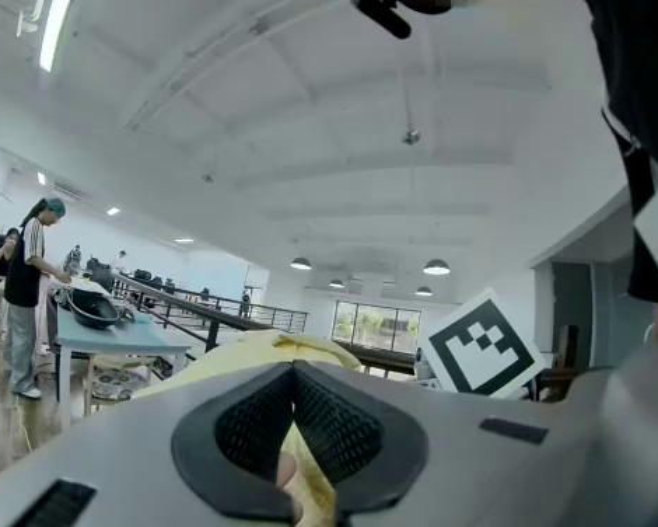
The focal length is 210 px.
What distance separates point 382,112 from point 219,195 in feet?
11.81

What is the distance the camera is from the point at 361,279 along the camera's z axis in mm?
6469

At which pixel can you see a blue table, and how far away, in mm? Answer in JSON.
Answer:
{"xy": [114, 338], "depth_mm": 753}

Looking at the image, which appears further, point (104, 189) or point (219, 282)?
point (219, 282)

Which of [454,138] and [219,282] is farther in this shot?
[219,282]

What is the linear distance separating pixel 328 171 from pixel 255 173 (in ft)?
4.93

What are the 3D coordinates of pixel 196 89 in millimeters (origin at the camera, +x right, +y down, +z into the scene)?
(-1615, -2304, 1926)

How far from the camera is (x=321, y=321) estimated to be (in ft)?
20.61

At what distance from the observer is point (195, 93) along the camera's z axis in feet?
6.53

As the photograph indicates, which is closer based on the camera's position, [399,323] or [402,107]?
[402,107]

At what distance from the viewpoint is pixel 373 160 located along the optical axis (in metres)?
3.44

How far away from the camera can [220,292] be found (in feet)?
16.25

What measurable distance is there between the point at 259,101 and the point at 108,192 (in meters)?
2.80

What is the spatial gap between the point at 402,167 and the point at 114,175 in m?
4.79

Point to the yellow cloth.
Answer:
(311, 506)

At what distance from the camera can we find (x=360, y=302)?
6436mm

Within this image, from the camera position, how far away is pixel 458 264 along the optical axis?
19.948 ft

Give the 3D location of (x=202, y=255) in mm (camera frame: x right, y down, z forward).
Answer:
(-3475, -218, 5164)

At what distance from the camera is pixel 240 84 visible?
78.82 inches
